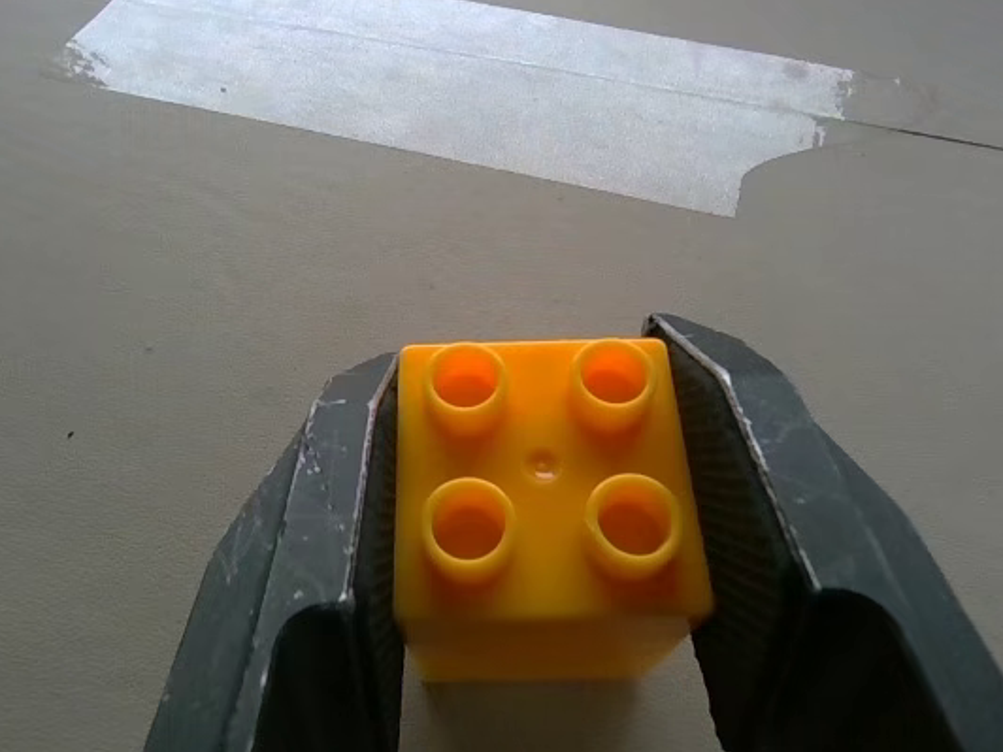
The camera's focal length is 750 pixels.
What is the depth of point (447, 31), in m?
0.20
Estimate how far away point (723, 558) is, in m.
0.07
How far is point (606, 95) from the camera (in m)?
0.19
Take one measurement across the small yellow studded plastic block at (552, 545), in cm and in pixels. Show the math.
Real size ≈ 4.2 cm
Edge pixels: (546, 342), (556, 680)
Size in pixels = √((556 − 546)² + (680 − 342)²) = 338 px
